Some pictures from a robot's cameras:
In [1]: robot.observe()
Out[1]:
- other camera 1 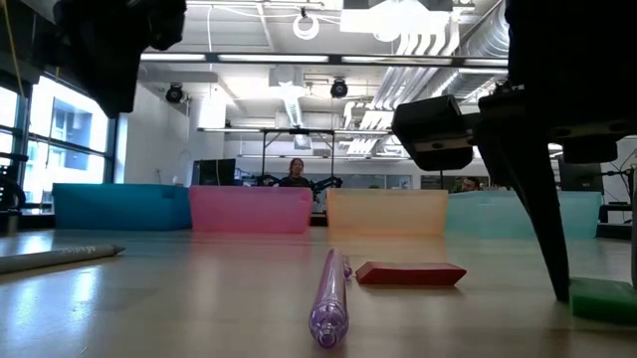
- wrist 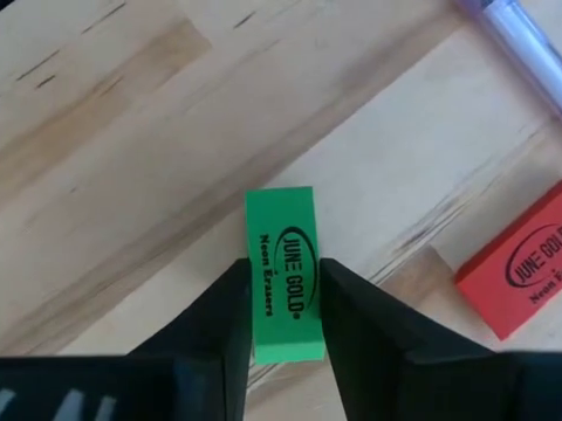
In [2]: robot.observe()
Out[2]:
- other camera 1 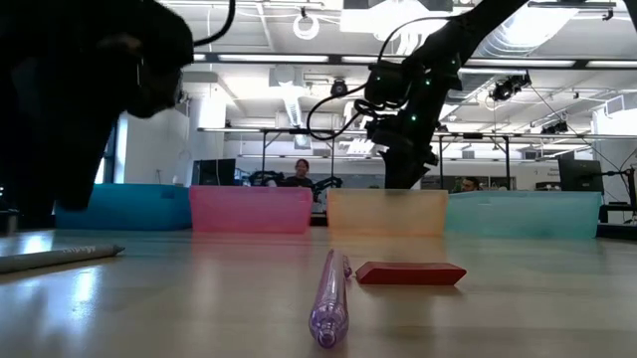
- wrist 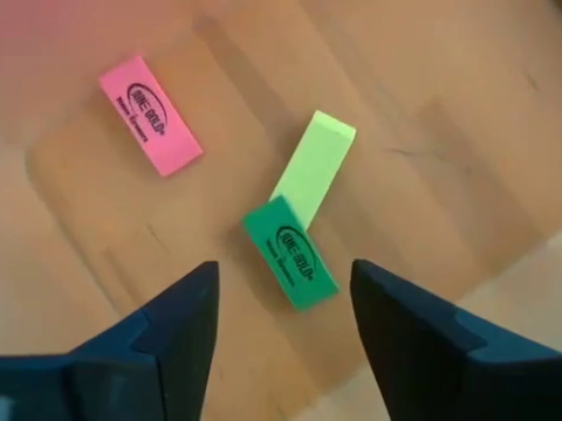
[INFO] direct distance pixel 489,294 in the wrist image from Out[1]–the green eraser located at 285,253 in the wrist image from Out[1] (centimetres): 6
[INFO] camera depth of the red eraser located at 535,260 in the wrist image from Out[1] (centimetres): 10
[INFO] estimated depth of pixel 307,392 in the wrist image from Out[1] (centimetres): 10
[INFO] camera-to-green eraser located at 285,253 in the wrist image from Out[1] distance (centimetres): 10
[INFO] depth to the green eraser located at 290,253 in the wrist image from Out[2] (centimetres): 15
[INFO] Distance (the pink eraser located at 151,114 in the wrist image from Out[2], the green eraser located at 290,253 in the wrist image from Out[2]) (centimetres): 8
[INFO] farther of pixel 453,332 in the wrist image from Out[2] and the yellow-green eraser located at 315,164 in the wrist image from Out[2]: yellow-green eraser located at 315,164 in the wrist image from Out[2]
